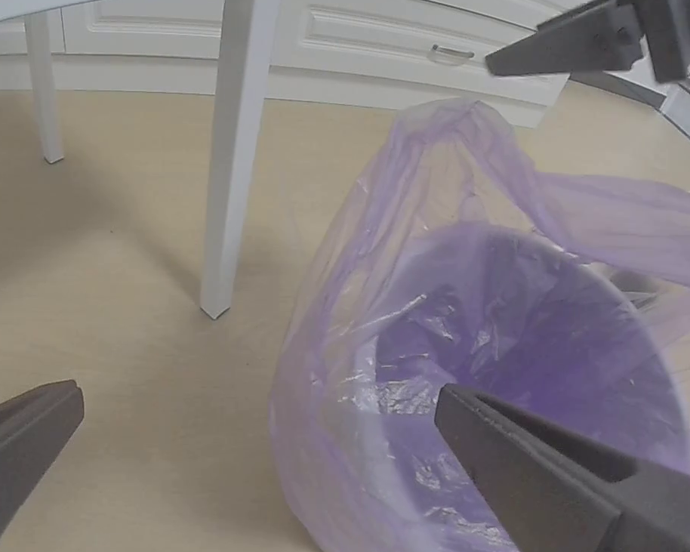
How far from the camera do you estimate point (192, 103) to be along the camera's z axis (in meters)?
0.67

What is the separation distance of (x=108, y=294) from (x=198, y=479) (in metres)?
0.22

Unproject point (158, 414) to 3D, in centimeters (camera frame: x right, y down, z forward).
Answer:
(-17.0, 13.9, 34.1)

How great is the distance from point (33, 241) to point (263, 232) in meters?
0.31

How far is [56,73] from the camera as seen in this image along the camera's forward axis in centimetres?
54.8

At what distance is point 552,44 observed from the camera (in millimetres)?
144

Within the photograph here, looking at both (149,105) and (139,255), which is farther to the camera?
(149,105)

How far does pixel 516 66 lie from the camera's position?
16.2cm

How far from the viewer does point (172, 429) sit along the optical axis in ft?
1.11

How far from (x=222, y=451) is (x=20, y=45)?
757mm

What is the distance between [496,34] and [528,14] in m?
0.09

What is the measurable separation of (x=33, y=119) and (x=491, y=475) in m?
0.78

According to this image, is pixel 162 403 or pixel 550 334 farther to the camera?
pixel 162 403

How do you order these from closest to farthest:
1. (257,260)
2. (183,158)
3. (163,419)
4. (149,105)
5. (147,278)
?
(163,419), (147,278), (257,260), (183,158), (149,105)

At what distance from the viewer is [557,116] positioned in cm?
120.7

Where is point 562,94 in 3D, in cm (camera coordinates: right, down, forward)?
(91.2, -67.9, 141.7)

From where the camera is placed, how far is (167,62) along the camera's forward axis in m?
0.62

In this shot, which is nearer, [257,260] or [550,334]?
[550,334]

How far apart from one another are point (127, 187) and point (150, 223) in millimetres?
82

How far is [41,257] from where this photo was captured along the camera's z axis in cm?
38.2

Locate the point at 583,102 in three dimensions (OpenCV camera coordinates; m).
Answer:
(1.036, -0.665, 1.454)

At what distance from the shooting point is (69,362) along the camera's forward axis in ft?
1.09

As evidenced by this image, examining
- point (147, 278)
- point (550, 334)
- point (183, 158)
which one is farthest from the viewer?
point (183, 158)
